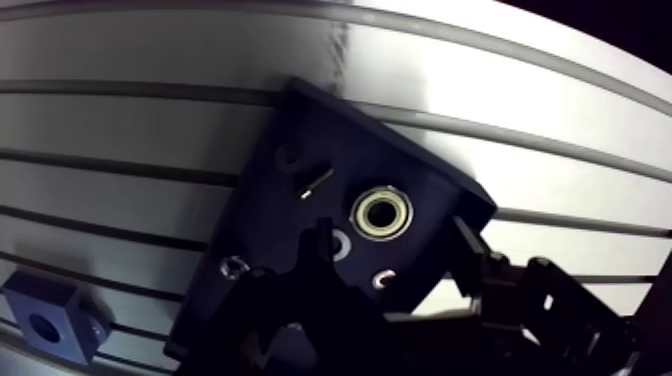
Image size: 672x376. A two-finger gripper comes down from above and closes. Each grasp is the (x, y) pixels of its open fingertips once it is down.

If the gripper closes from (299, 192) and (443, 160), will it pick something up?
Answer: No

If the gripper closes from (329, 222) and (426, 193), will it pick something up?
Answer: Yes

